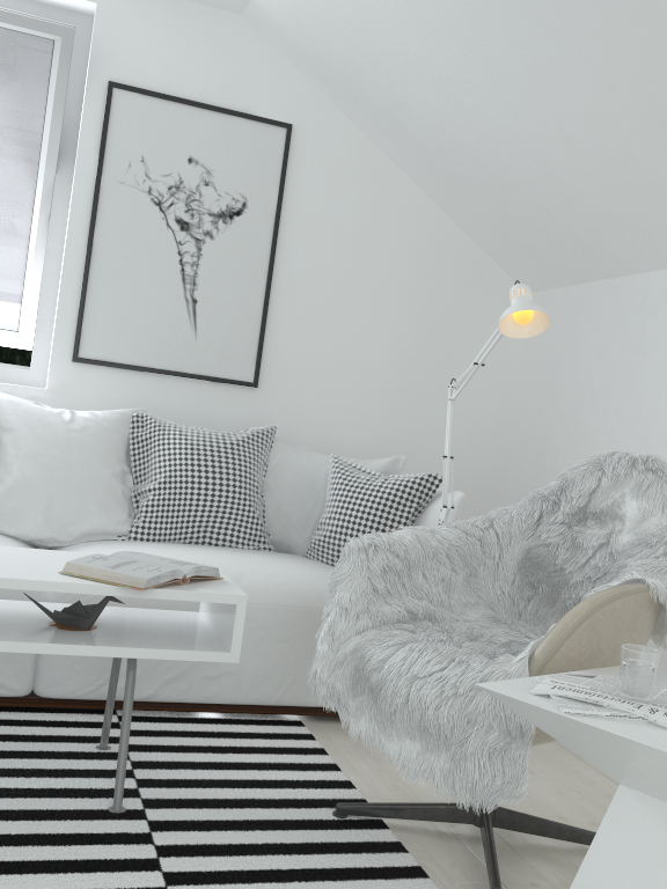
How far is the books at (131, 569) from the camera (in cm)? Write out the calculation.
Edges: (61, 570), (220, 578)
Real size ≈ 38.2 cm
Size in pixels = sqrt((220 - 61)^2 + (578 - 570)^2) = 159 px
Focal length ≈ 1030 px
Depth = focal length * real size / size in pixels = 1030 * 38.2 / 159 = 247.5 cm
